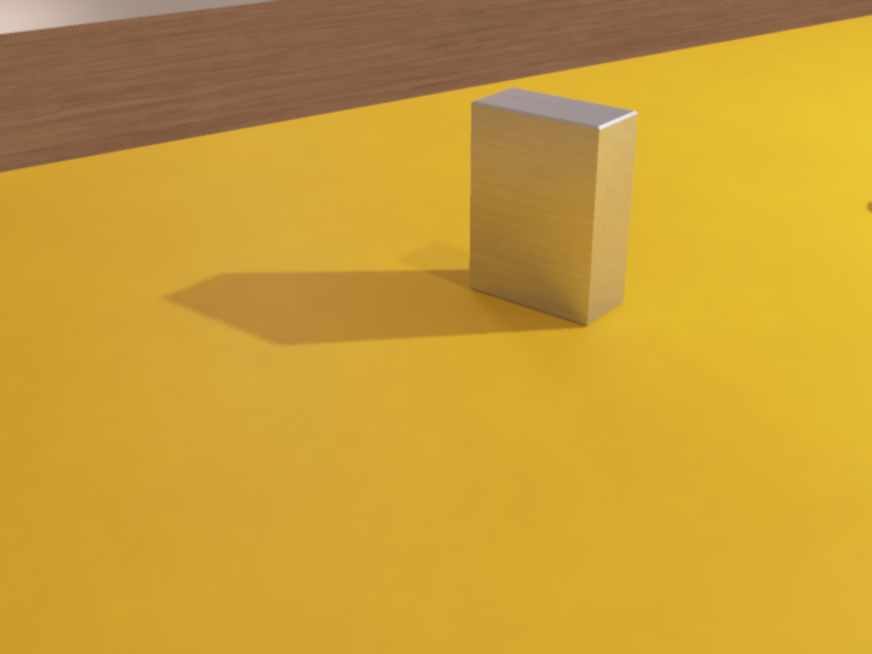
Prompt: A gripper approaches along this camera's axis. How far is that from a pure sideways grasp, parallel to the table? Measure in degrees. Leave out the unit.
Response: 26

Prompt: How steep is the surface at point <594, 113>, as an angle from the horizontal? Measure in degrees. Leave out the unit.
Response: 0

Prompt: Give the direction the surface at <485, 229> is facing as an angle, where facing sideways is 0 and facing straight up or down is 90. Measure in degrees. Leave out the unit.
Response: 0

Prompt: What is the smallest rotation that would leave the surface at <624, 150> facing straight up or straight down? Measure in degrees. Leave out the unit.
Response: 90

